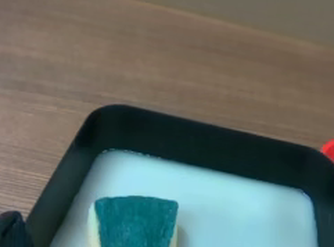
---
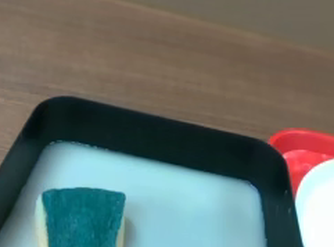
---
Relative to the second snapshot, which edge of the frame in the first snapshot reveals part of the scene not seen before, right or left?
left
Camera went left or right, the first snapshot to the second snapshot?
right
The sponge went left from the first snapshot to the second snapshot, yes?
yes
